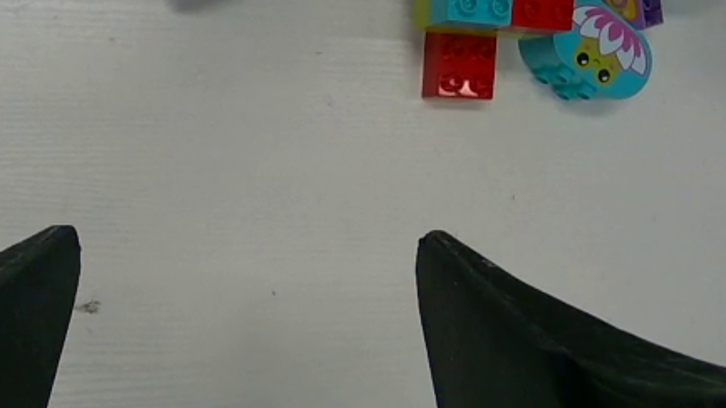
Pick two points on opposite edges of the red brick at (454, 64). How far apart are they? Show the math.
True size ≈ 3.7 cm
Opposite edges: (424, 63), (496, 66)
Apparent size = √((496 − 424)² + (66 − 63)²) = 72 px
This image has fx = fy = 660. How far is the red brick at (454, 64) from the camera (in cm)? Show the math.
Distance from the camera = focal length × true size ÷ apparent size = 660 × 3.7 ÷ 72 = 33.9 cm
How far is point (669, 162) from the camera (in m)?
0.384
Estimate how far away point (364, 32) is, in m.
0.340
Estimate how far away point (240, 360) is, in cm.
33.9
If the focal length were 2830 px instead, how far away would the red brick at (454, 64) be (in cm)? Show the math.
Distance from the camera = focal length × true size ÷ apparent size = 2830 × 3.7 ÷ 72 = 145.4 cm
